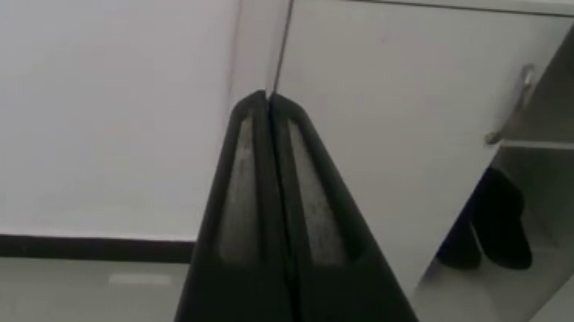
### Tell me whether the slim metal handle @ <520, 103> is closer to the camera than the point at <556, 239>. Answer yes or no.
yes

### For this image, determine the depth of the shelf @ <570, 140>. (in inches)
About 24.0 in.

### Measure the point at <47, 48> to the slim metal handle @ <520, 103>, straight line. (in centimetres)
About 55.1 cm apart.

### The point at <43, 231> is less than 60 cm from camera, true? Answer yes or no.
no

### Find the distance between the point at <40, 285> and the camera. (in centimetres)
Estimated at 87.4 cm.

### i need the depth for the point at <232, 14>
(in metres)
That's 0.631 m.

